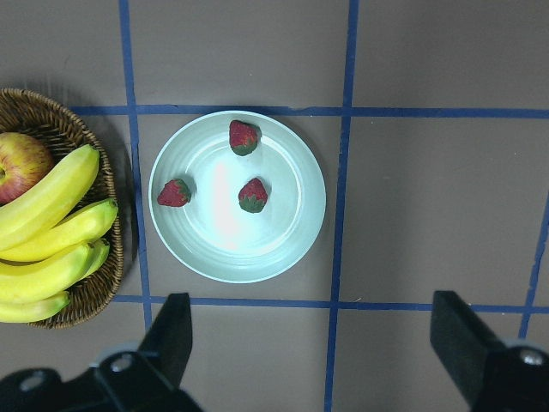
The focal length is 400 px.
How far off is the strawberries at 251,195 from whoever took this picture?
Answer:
17.0 inches
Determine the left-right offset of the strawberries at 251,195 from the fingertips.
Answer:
left: 2.0 inches
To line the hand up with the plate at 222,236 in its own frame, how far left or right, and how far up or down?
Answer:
left: 3.5 inches / down: 2.5 inches
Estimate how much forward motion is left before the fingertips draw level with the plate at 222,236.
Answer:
12.1 inches
